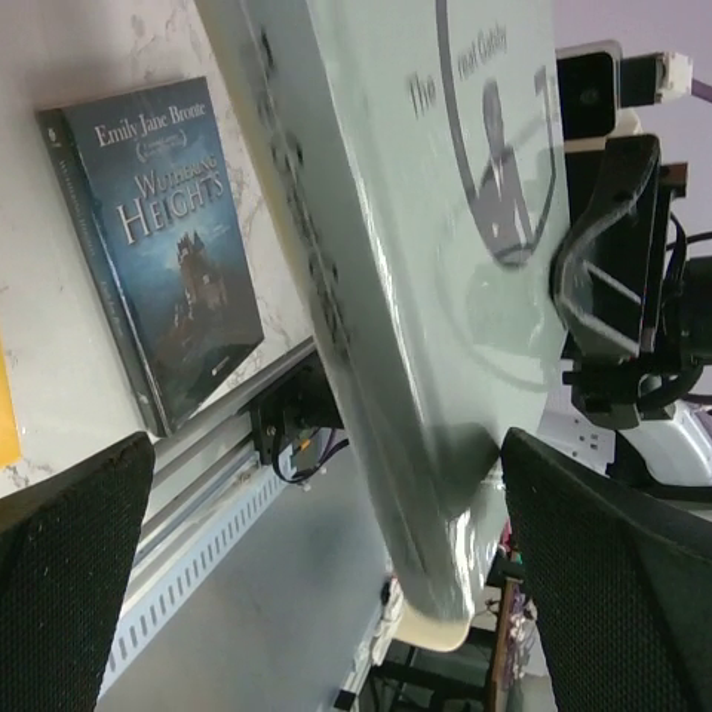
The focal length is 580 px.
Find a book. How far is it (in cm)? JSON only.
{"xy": [137, 156], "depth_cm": 35.6}
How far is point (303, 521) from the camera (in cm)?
67.2
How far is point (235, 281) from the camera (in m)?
0.470
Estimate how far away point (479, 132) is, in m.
0.134
